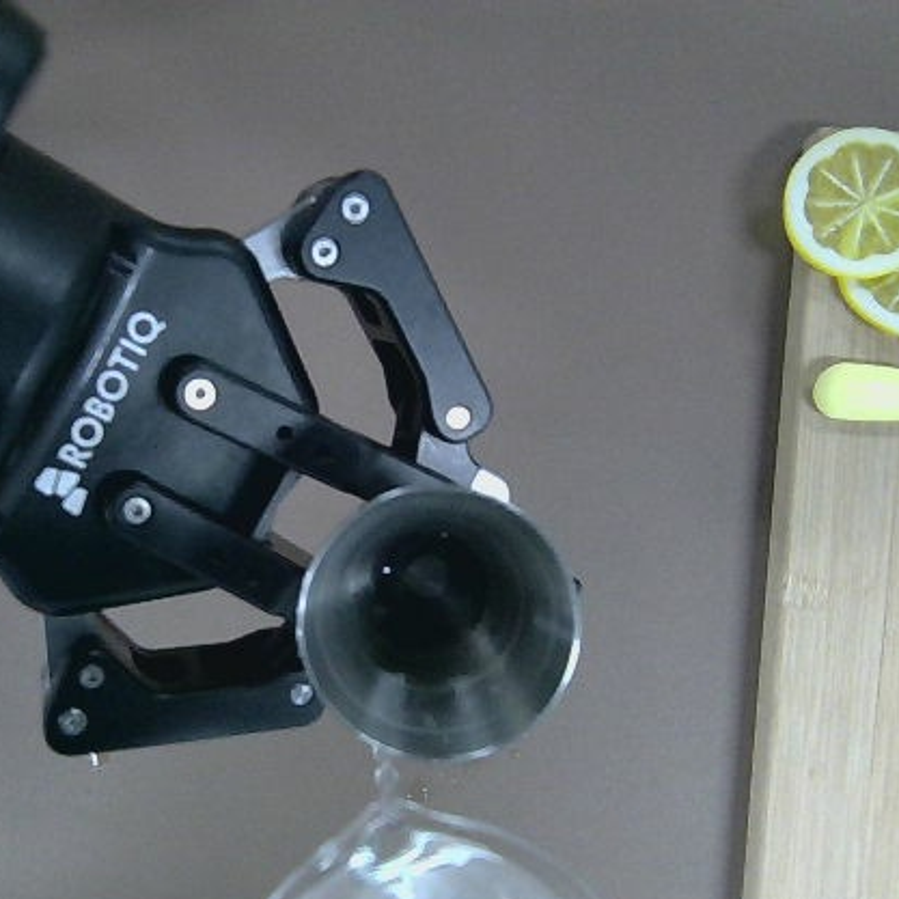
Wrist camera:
Q: How wide must the gripper open to fit around the upright steel jigger? Tell me briefly.
A: 4.6 cm or so.
Q: Where along the depth axis is the upright steel jigger, counting from the camera? Tell me briefly.
A: Roughly 20.7 cm from the viewpoint.
